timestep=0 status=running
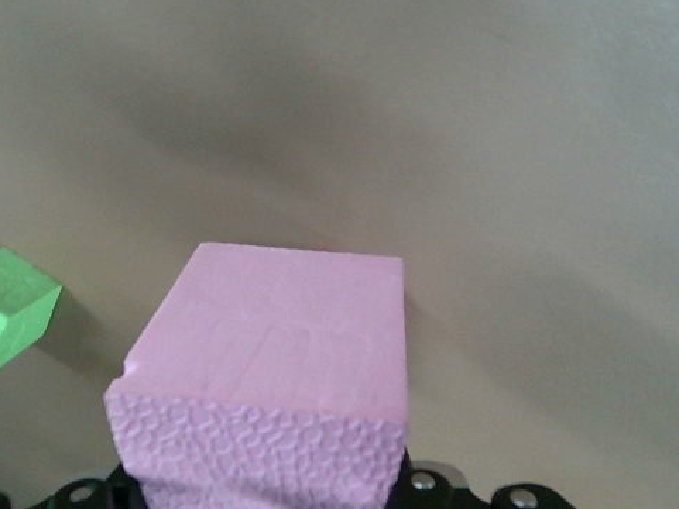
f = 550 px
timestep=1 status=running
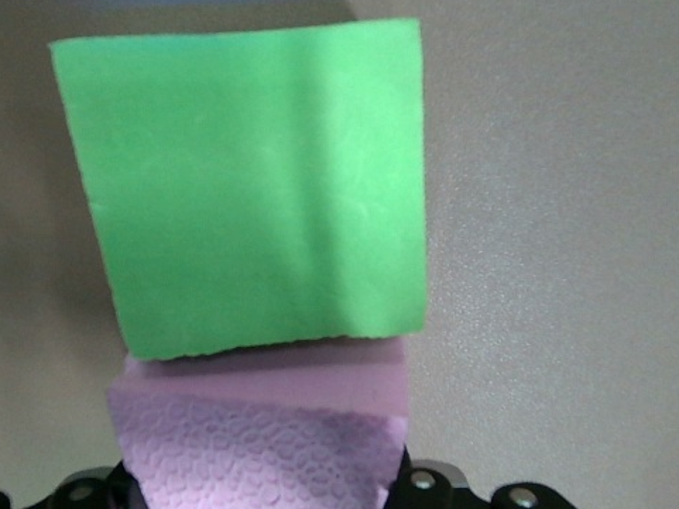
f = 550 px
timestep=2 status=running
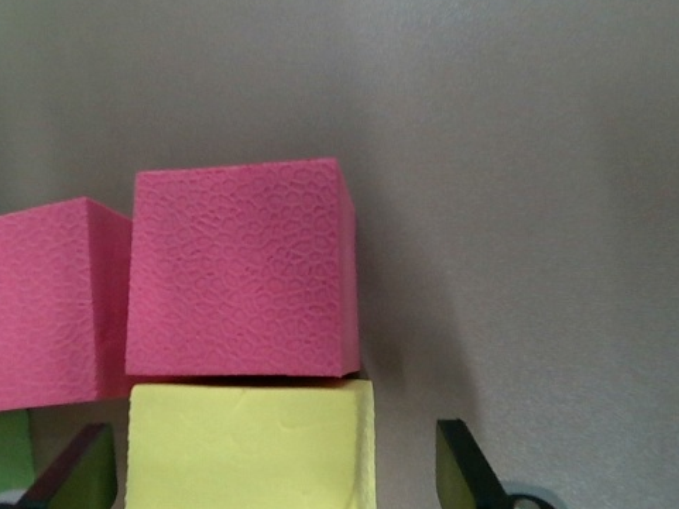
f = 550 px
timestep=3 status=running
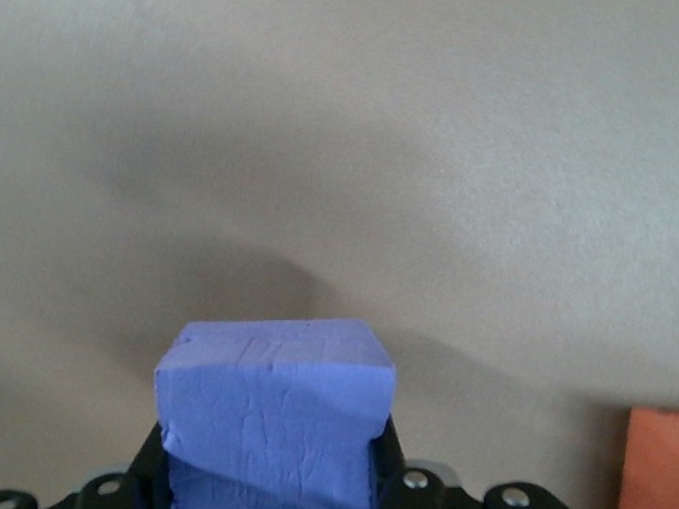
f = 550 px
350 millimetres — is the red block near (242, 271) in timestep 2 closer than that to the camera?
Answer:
Yes
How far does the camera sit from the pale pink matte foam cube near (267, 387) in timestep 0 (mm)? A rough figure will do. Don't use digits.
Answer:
One hundred seventeen millimetres
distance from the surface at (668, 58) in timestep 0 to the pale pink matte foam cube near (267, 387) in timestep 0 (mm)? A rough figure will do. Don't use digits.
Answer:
Two hundred forty-one millimetres
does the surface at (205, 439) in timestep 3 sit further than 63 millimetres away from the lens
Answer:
Yes
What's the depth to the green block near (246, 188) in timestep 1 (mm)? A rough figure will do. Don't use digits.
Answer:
Ninety-five millimetres
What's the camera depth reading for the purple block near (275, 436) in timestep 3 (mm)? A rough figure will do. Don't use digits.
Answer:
One hundred forty-nine millimetres
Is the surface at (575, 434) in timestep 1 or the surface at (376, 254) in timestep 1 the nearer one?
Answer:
The surface at (376, 254) in timestep 1
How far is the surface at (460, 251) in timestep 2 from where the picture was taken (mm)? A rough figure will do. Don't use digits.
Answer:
Two hundred three millimetres
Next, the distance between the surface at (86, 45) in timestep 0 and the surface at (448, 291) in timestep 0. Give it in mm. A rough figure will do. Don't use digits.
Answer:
Two hundred seventy-two millimetres
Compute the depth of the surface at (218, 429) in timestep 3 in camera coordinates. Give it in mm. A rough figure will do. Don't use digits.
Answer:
One hundred forty-seven millimetres
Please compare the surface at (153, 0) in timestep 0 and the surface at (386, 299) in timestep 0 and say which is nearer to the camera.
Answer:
The surface at (386, 299) in timestep 0
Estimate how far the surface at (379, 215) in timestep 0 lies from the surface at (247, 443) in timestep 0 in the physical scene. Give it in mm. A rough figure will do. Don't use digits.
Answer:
Two hundred twenty-two millimetres
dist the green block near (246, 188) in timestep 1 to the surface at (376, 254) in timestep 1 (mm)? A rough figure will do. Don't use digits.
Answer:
Twenty-seven millimetres
